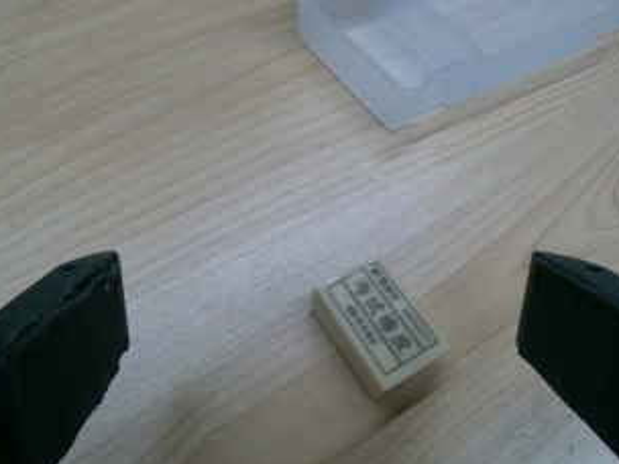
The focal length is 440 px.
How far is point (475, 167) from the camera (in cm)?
15.9
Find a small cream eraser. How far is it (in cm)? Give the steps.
Location: (387, 340)
Edge pixels: (344, 273), (412, 374)
Apparent span = √((412 − 344)² + (374 − 273)²) = 122 px
True span ≈ 3.1 cm
Depth = focal length × true span / apparent span = 440 × 3.1 / 122 = 11.2 cm
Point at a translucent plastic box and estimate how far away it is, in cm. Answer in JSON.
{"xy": [418, 53], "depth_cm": 19.1}
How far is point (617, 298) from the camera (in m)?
0.07
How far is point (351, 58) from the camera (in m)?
0.17
